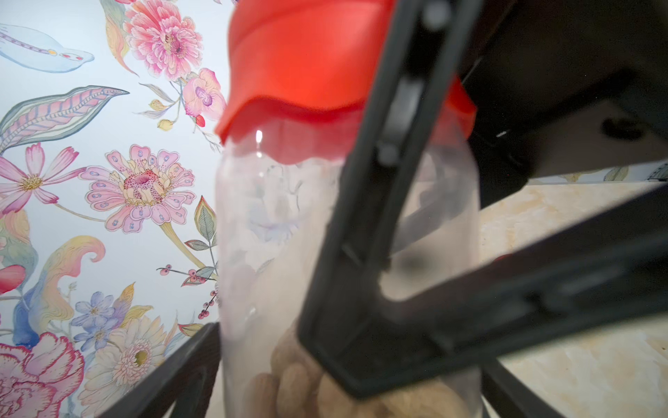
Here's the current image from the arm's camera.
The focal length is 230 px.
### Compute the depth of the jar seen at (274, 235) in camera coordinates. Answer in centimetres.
6.9 centimetres or so.

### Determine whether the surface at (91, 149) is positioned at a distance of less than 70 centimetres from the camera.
yes

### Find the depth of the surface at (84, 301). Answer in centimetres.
It's 35.3 centimetres away.

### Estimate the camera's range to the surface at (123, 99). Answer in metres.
Estimated at 0.386 metres.

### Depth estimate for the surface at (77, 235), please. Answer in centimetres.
Its depth is about 34.6 centimetres.

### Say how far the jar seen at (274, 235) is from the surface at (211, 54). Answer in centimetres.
Approximately 56.9 centimetres.

